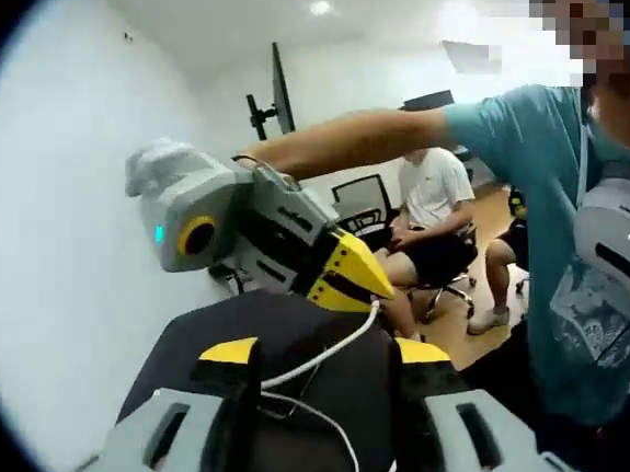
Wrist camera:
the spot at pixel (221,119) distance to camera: 2.07 m
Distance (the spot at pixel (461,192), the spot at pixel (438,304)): 0.76 m
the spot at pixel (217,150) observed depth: 2.16 m
